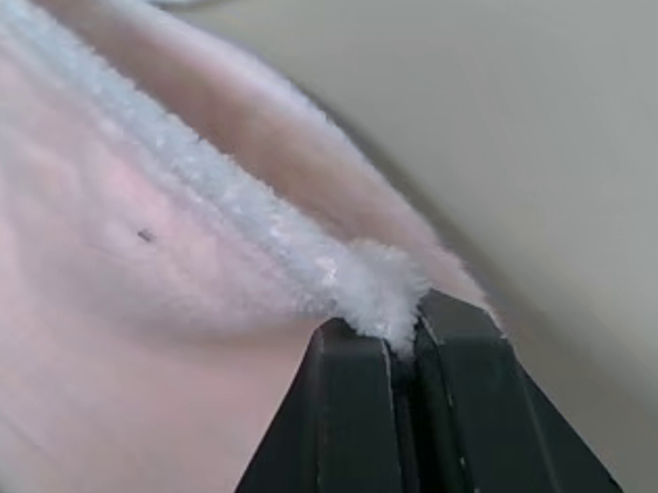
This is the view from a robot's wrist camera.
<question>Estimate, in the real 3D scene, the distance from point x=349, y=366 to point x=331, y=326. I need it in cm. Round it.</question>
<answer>1 cm</answer>
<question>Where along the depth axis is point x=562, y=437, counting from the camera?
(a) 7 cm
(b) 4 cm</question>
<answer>a</answer>
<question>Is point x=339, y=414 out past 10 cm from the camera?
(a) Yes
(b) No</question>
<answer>b</answer>
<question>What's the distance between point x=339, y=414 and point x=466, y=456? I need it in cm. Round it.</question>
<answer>1 cm</answer>
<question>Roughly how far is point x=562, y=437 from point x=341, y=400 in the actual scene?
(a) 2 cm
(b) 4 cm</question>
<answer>a</answer>
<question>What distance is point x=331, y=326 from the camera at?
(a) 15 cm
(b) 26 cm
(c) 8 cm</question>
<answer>c</answer>
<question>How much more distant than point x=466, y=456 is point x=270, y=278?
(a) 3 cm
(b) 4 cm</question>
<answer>b</answer>
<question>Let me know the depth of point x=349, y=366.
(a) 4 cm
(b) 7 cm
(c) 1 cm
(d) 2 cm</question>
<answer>b</answer>
